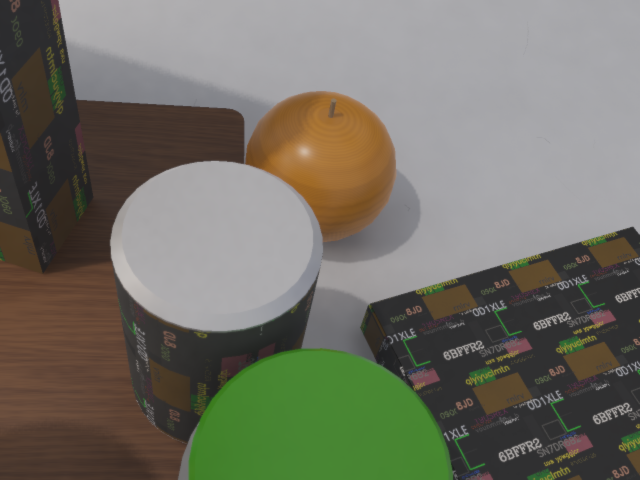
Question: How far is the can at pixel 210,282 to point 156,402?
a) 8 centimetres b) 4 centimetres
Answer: a

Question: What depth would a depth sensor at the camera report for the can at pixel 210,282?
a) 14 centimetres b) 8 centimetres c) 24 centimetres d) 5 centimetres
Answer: c

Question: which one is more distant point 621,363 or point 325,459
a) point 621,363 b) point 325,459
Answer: a

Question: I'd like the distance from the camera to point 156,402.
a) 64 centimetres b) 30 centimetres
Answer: b

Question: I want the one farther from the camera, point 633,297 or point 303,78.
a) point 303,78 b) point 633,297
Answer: a

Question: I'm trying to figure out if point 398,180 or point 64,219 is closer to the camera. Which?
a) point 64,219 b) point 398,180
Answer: a

